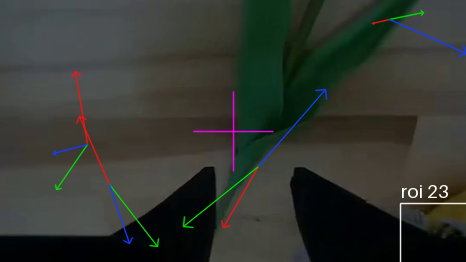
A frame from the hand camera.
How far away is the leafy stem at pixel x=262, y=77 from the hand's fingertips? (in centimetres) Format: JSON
{"answer_cm": 4}
